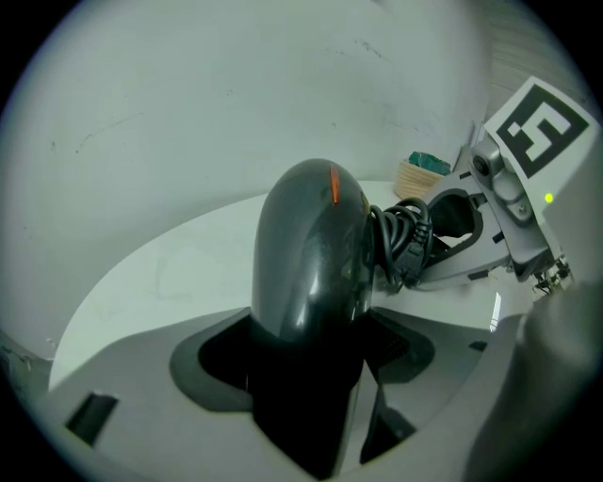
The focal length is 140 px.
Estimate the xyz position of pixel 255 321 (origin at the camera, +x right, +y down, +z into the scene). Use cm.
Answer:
(-3.3, 5.7, 8.8)

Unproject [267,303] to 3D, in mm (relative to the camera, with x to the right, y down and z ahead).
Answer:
(-23, 40, 84)

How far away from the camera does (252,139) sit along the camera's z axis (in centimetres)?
18.9

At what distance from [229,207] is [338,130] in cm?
25.4

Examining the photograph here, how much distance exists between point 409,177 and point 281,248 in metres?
0.30

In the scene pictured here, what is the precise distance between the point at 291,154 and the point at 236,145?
95mm

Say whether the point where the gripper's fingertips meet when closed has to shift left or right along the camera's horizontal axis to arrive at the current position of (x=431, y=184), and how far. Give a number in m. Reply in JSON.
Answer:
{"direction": "right", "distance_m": 0.244}

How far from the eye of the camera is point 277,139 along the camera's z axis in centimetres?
20.5

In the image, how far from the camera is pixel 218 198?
0.22m

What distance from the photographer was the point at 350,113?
22.1 cm

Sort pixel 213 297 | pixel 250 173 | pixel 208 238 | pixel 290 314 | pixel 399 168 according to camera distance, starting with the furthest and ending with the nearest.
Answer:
pixel 399 168
pixel 250 173
pixel 208 238
pixel 213 297
pixel 290 314

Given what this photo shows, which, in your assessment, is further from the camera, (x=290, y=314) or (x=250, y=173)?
(x=250, y=173)

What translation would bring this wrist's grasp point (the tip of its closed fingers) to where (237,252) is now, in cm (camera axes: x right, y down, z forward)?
(-8.5, -3.8, 4.9)

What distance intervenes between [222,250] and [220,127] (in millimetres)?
177

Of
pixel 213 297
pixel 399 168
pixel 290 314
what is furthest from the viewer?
pixel 399 168

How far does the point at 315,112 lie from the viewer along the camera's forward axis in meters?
0.20

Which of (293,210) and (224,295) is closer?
(293,210)

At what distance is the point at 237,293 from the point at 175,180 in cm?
19.9

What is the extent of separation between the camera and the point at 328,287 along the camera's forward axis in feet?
0.26

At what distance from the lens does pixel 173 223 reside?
198 millimetres

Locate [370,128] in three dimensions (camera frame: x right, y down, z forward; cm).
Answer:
(15.4, -25.6, 25.9)

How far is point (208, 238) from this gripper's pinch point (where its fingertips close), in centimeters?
15.8

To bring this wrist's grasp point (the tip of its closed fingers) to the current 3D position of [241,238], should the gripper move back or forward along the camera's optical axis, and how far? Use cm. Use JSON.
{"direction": "forward", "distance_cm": 6.5}

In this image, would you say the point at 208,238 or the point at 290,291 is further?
the point at 208,238

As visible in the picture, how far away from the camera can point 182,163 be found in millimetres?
158

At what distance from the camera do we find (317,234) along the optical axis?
85 mm

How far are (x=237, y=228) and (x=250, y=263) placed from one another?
2.54 inches
